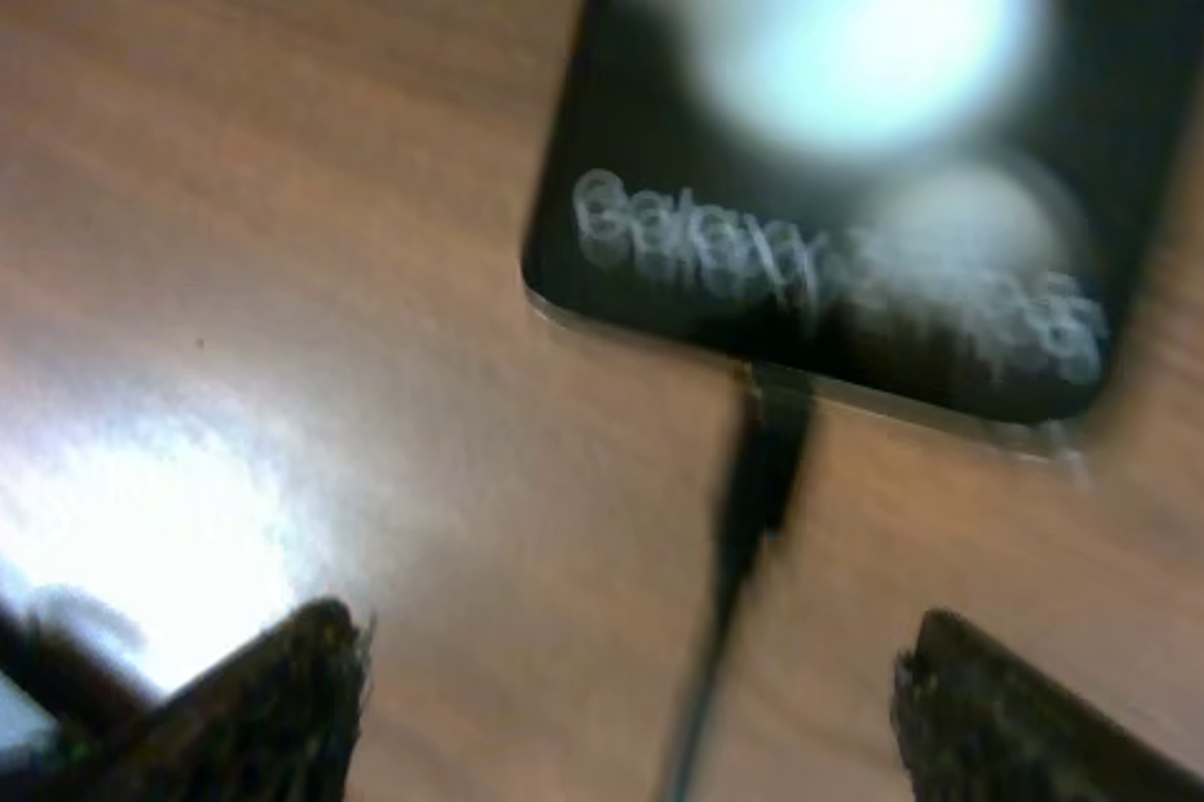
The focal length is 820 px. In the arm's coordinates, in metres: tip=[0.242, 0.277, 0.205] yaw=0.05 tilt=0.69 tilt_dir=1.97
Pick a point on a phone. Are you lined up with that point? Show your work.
Phone: at (888, 74)
Where the gripper would land if lowered vertically: (803, 566)
Error right in the picture ≈ 0.031 m
Error up in the picture ≈ 0.067 m
Picture right, in the arm's axes = (cos(yaw), sin(yaw)) = (cos(0.05), sin(0.05)) = (0.999, 0.050)
Picture up, in the arm's axes = (-sin(yaw), cos(yaw)) = (-0.050, 0.999)
Move = error right * picture right + error up * picture up = 0.031 * (0.999, 0.050) + 0.067 * (-0.050, 0.999) = (0.028, 0.068) m
New position = tip + move = (0.242, 0.277) + (0.028, 0.068) = (0.270, 0.345) m
Distance to move = sqrt(0.028^2 + 0.068^2) = 0.074 m
Lined up (within 0.02 m)? 0.074 >= 0.02, so no
